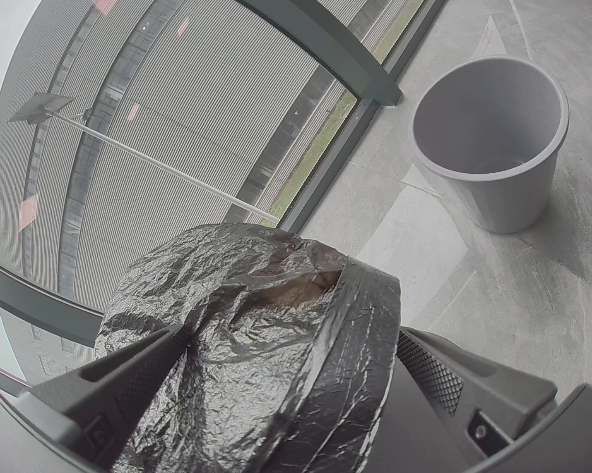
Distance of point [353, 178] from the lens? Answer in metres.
0.751 metres
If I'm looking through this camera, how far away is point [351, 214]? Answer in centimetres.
69.8 centimetres
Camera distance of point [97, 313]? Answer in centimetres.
74.6 centimetres
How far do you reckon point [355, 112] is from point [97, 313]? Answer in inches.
57.4 inches
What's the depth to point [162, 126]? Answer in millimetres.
555 millimetres
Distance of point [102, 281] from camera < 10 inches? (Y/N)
N
